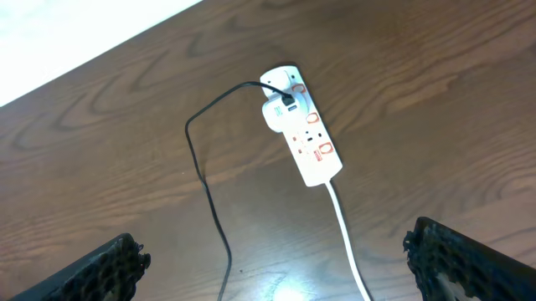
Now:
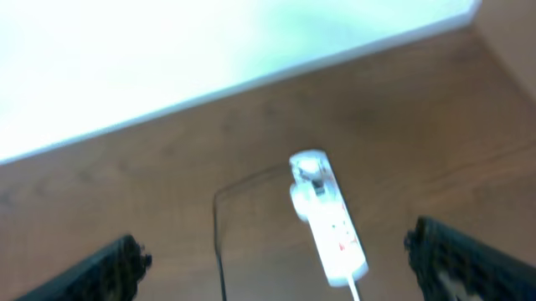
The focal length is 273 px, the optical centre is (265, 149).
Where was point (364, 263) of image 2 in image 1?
[342, 169]
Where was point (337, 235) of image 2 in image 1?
[314, 147]
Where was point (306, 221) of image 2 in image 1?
[283, 138]
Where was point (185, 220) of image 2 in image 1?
[165, 153]
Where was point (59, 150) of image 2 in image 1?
[19, 101]
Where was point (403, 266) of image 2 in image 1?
[378, 167]
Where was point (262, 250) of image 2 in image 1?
[243, 171]
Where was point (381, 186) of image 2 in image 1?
[356, 93]
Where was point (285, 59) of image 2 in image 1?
out of view
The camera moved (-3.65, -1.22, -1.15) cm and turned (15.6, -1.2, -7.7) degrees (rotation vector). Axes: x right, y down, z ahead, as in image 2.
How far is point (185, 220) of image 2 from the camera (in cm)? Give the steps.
Match in image 1: (165, 153)
Lens distortion: small
Corrected for the turn = (165, 153) rotated by (-15.6, 1.2, 7.7) degrees = (163, 215)
Parallax in x = 163 - 185 = -22 px
Pixels from centre = 163 - 265 = -102 px
Depth = (focal length · move right - pixels from centre · move ahead) / parallax = (273 · (-3.65) - (-102) · (-1.15)) / (-22) = (-996.45 - 117.3) / (-22) = -1113.75 / (-22) = 50.6 cm
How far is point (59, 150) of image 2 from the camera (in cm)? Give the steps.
Match in image 1: (19, 101)
Lens distortion: small
Corrected for the turn = (19, 101) rotated by (-15.6, 1.2, 7.7) degrees = (39, 145)
Parallax in x = 39 - 59 = -20 px
Pixels from centre = 39 - 265 = -226 px
Depth = (focal length · move right - pixels from centre · move ahead) / parallax = (273 · (-3.65) - (-226) · (-1.15)) / (-20) = (-996.45 - 259.9) / (-20) = -1256.35 / (-20) = 62.8 cm
